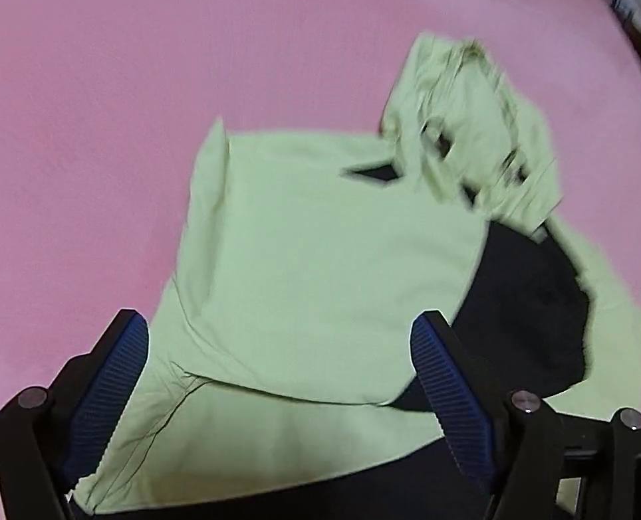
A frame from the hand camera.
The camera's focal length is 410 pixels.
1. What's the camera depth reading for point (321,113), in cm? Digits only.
43.2
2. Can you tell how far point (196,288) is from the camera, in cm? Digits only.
31.2
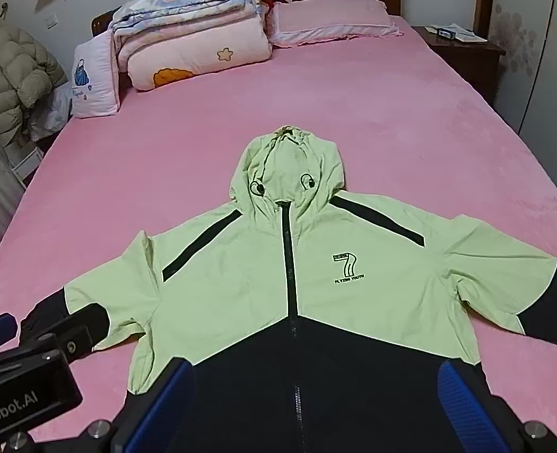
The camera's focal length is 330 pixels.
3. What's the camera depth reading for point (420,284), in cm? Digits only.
49.0
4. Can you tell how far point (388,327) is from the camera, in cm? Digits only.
45.9
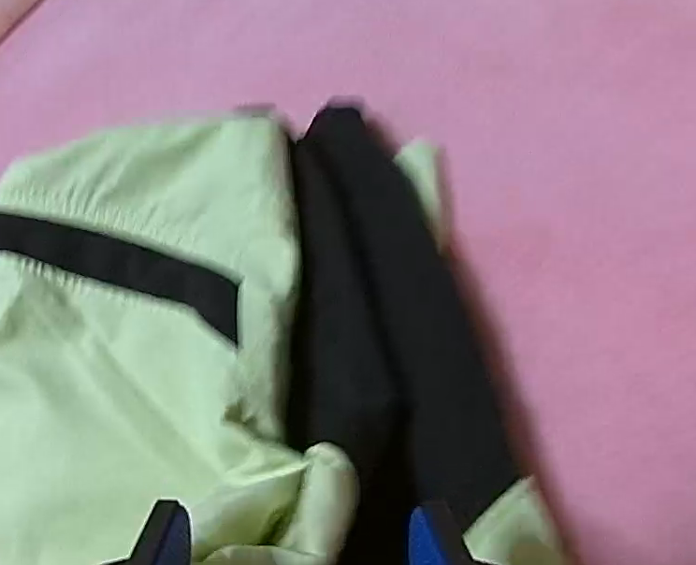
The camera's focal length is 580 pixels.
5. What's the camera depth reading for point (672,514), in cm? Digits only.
15.1
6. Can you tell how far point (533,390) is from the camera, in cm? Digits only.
19.5
